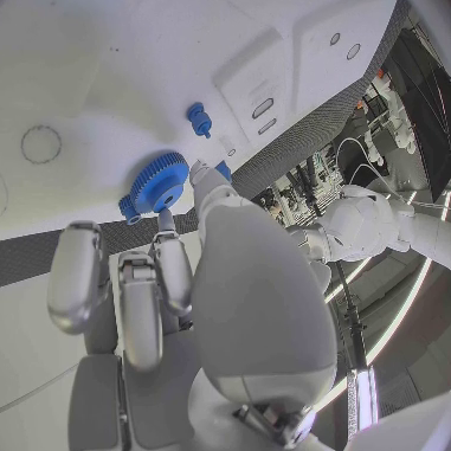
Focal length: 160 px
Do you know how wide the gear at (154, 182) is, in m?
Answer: Approximately 0.042 m
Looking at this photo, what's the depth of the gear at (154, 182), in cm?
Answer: Approximately 13.6 cm
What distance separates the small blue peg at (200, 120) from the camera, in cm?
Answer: Approximately 10.4 cm
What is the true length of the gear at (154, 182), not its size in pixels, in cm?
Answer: Approximately 6.1 cm
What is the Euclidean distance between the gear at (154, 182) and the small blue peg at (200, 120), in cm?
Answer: Approximately 6.1 cm
